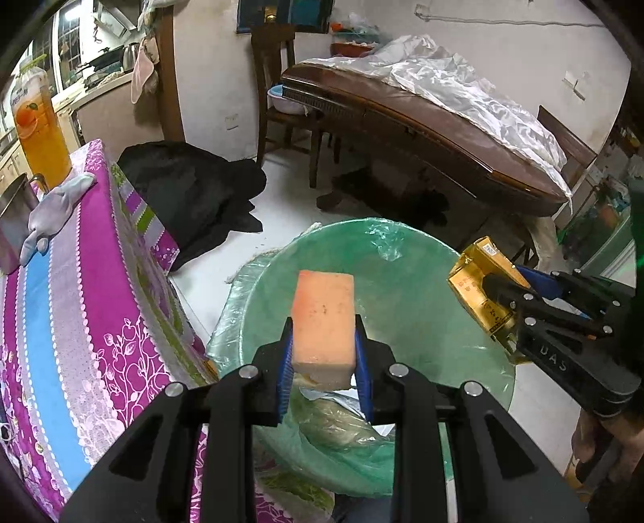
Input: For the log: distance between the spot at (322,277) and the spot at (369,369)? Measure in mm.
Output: 57 mm.
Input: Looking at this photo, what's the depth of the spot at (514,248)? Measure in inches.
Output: 51.1 in.
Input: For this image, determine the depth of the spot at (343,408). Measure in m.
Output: 0.269 m.
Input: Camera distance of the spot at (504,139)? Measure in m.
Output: 0.468 m.
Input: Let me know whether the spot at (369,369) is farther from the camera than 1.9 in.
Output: Yes.
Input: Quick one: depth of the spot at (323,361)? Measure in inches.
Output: 3.7 in.
